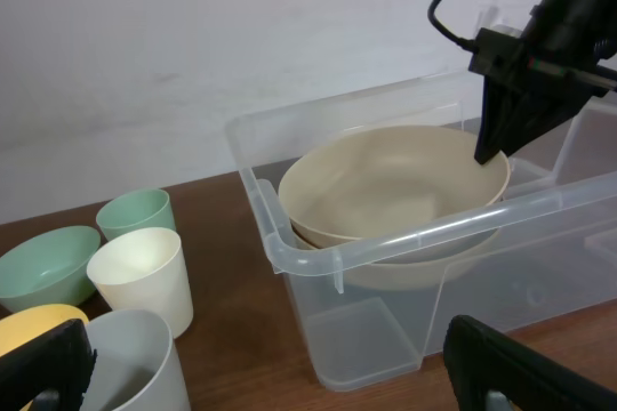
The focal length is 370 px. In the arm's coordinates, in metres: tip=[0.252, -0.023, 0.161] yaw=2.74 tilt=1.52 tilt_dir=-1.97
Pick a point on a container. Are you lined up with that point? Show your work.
Container: pixel (551, 267)
Going straight down, the gripper lands: below the picture
Error right in the picture ≈ 0.169 m
Error up in the picture ≈ 0.124 m
Picture right, in the arm's axes = (cos(yaw), sin(yaw)) = (cos(2.74), sin(2.74)) = (-0.920, 0.391)
Picture up, in the arm's axes = (-sin(yaw), cos(yaw)) = (-0.391, -0.920)
Move = error right × picture right + error up × picture up = 0.169 × (-0.920, 0.391) + 0.124 × (-0.391, -0.920) = (-0.204, -0.048) m
Goal = tip + move = (0.252, -0.023) + (-0.204, -0.048) = (0.048, -0.071) m
Length of the move = √((-0.204)² + (-0.048)²) = 0.210 m
Lined up (within 0.02 m)? 0.210 ≥ 0.02, so no
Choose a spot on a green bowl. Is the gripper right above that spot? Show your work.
Green bowl: pixel (35, 277)
Going straight down, the gripper lands: below the picture
Error right in the picture ≈ -0.306 m
Error up in the picture ≈ 0.271 m
Picture right, in the arm's axes = (cos(yaw), sin(yaw)) = (cos(2.74), sin(2.74)) = (-0.920, 0.391)
Picture up, in the arm's axes = (-sin(yaw), cos(yaw)) = (-0.391, -0.920)
Move = error right × picture right + error up × picture up = -0.306 × (-0.920, 0.391) + 0.271 × (-0.391, -0.920) = (0.176, -0.369) m
Goal = tip + move = (0.252, -0.023) + (0.176, -0.369) = (0.428, -0.392) m
Length of the move = √(0.176² + (-0.369)²) = 0.409 m
Lined up (within 0.02 m)? 0.409 ≥ 0.02, so no
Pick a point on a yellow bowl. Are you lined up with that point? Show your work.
Yellow bowl: pixel (25, 324)
Going straight down, the gripper lands: below the picture
Error right in the picture ≈ -0.234 m
Error up in the picture ≈ 0.159 m
Picture right, in the arm's axes = (cos(yaw), sin(yaw)) = (cos(2.74), sin(2.74)) = (-0.920, 0.391)
Picture up, in the arm's axes = (-sin(yaw), cos(yaw)) = (-0.391, -0.920)
Move = error right × picture right + error up × picture up = -0.234 × (-0.920, 0.391) + 0.159 × (-0.391, -0.920) = (0.153, -0.238) m
Goal = tip + move = (0.252, -0.023) + (0.153, -0.238) = (0.405, -0.261) m
Length of the move = √(0.153² + (-0.238)²) = 0.283 m
Lined up (within 0.02 m)? 0.283 ≥ 0.02, so no
